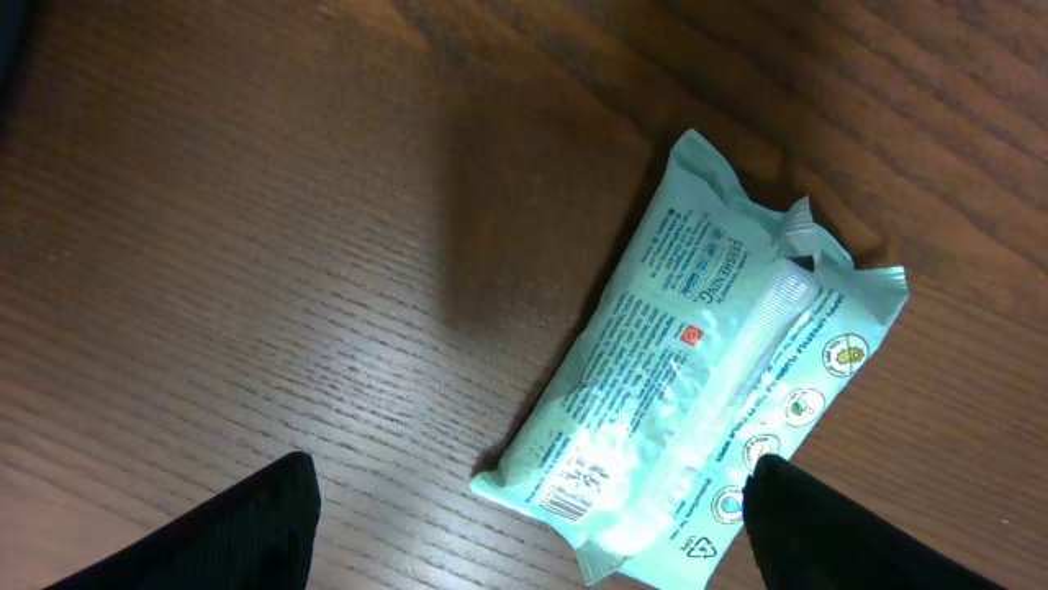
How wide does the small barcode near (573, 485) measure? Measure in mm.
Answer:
16 mm.
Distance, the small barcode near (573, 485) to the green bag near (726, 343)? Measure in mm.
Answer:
62 mm.
